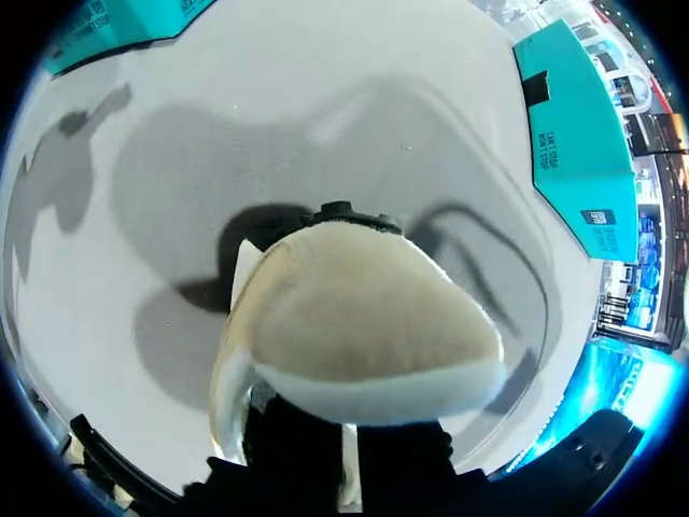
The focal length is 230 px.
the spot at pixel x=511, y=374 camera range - 211mm
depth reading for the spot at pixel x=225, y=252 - 122mm
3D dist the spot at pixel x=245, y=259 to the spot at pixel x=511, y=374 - 331mm
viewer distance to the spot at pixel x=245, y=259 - 120mm
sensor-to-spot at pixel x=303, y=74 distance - 126mm
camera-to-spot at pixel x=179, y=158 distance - 108mm
